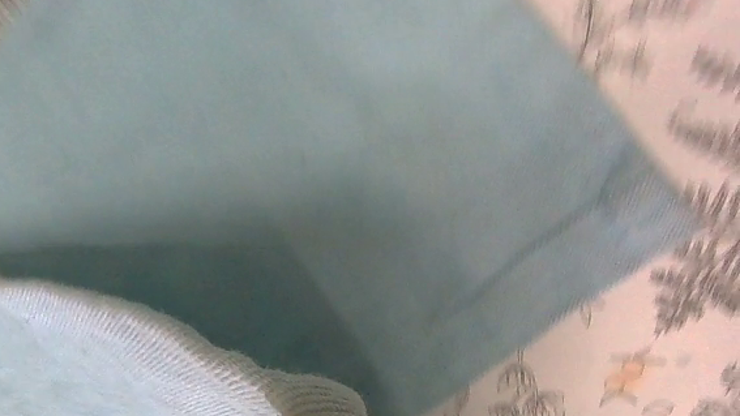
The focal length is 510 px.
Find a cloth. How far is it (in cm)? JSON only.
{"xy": [372, 125], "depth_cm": 18.4}
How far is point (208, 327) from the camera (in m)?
0.215
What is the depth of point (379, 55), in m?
0.180
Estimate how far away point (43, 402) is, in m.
0.223
